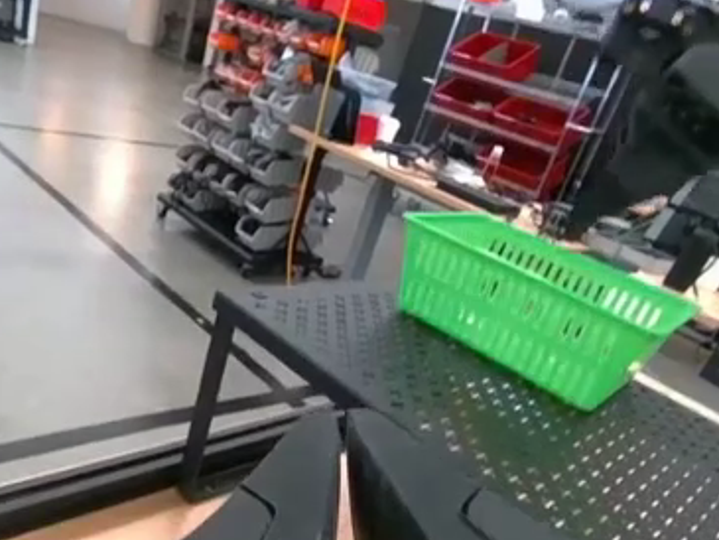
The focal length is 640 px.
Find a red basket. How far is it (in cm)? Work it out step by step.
Pixel: (471, 52)
Edges: (453, 45), (537, 64)
Size in the image = √((537 − 453)² + (64 − 45)²) = 86 px
True size ≈ 66.5 cm
Distance from the camera = focal length × true size / size in the image = 640 × 66.5 / 86 = 494.9 cm
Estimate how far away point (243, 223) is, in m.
3.176
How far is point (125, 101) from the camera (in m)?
5.313
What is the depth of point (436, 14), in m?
4.998
